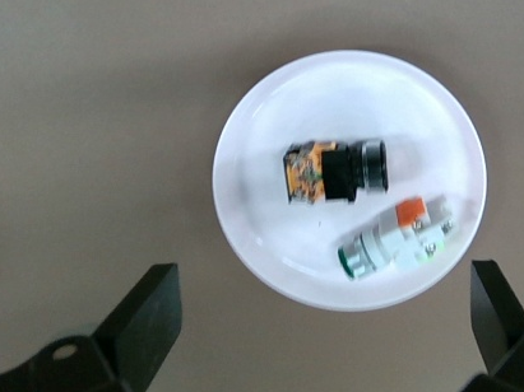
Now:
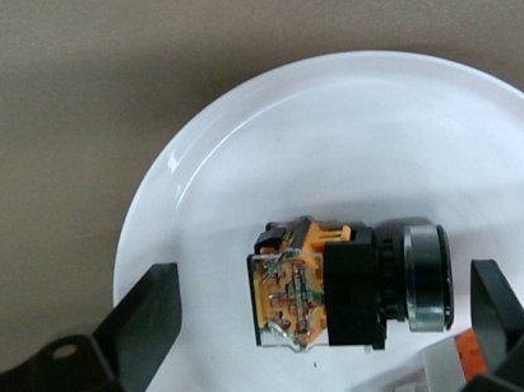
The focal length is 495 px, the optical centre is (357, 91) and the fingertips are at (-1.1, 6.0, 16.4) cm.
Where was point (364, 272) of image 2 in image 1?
[342, 163]
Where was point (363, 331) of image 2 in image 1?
[343, 192]
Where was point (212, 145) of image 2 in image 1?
[259, 104]
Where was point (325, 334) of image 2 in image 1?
[324, 195]
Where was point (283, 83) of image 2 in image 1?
[295, 70]
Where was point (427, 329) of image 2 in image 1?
[375, 190]
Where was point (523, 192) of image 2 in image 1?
[428, 124]
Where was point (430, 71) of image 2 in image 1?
[375, 61]
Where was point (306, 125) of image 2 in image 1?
[309, 91]
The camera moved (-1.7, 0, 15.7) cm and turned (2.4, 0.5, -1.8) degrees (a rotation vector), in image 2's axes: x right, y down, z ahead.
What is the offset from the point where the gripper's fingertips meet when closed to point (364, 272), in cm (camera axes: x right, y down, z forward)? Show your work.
Match in image 1: (342, 163)
Lens distortion: small
With the camera's turn undone = (342, 163) rotated by (-2.4, -0.5, 1.8) degrees = (335, 184)
Parallax in y = 184 - 272 = -88 px
Pixels from centre = 184 - 91 = 93 px
Depth = (focal length * move down - pixels from centre * move ahead) / parallax = (495 * 0 - 93 * 15.7) / (-88) = (0 - 1460.1) / (-88) = -1460.1 / (-88) = 16.6 cm
Right of the camera = (x - centre x) * depth / focal length = (364 - 357) * 16.6 / 495 = 0.2 cm
Down from the camera = (y - centre y) * depth / focal length = (272 - 91) * 16.6 / 495 = 6.1 cm
From the fingertips = (right, down, depth) - fingertips = (0.2, 6.1, 16.6) - (-1.1, 6.0, 16.4) = (1.3, 0.1, 0.2) cm
Between the fingers? yes
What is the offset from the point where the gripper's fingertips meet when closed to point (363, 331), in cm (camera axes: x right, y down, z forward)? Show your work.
Match in image 1: (343, 192)
Lens distortion: small
With the camera's turn undone = (343, 192) rotated by (-2.4, -0.5, 1.8) degrees = (335, 213)
Parallax in y = 213 - 331 = -118 px
Pixels from centre = 213 - 91 = 122 px
Depth = (focal length * move down - pixels from centre * move ahead) / parallax = (495 * 0 - 122 * 15.7) / (-118) = (0 - 1915.4) / (-118) = -1915.4 / (-118) = 16.2 cm
Right of the camera = (x - centre x) * depth / focal length = (363 - 357) * 16.2 / 495 = 0.2 cm
Down from the camera = (y - centre y) * depth / focal length = (331 - 91) * 16.2 / 495 = 7.9 cm
From the fingertips = (right, down, depth) - fingertips = (0.2, 7.9, 16.2) - (-1.1, 6.0, 16.4) = (1.3, 1.9, -0.2) cm
Between the fingers? no
